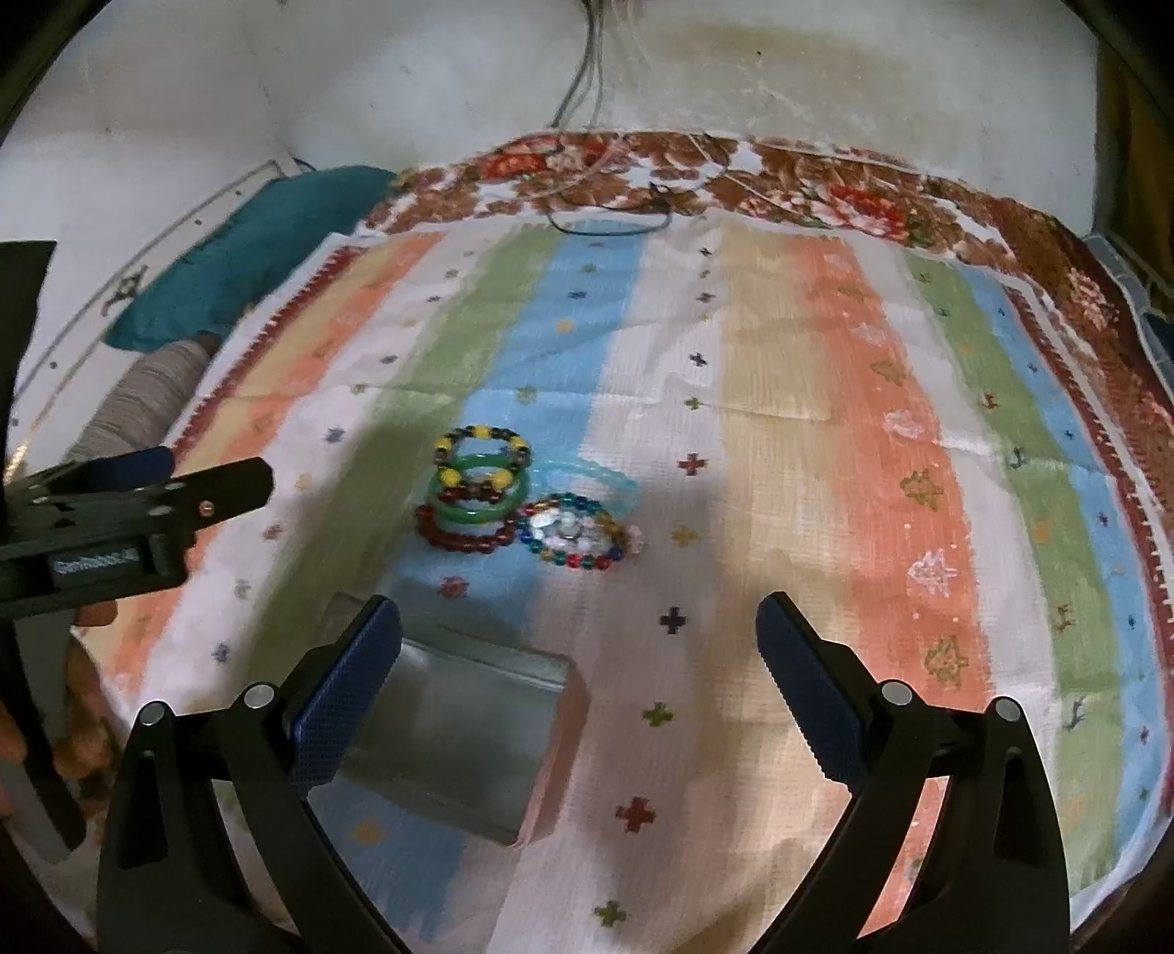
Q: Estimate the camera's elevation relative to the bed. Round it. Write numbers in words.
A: Twenty-five centimetres.
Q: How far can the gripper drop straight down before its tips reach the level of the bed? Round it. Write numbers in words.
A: Thirteen centimetres.
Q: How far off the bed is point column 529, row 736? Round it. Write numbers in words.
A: Seven centimetres.
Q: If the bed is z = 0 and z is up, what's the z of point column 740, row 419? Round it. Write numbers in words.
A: Zero centimetres.
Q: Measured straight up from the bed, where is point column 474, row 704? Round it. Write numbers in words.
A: Seven centimetres.
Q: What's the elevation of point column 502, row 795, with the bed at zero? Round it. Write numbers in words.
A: Seven centimetres.
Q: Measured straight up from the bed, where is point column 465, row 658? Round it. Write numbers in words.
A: Seven centimetres.
